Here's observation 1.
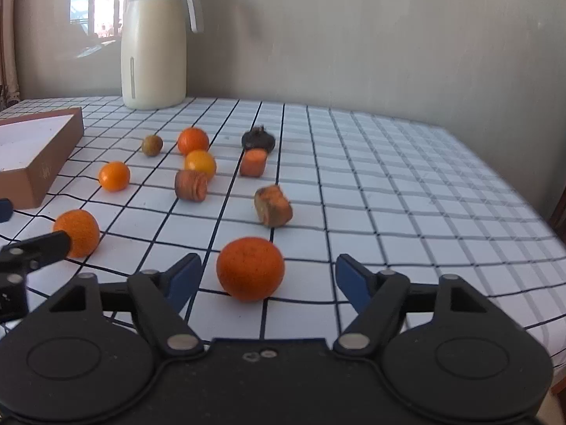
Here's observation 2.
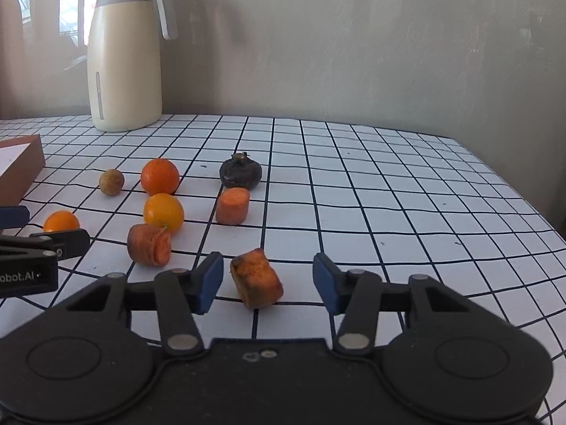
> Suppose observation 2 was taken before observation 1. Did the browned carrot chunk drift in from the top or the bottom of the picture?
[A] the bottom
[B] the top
A
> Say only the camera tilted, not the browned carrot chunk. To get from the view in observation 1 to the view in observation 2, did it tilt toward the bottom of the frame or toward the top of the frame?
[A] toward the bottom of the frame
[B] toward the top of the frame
B
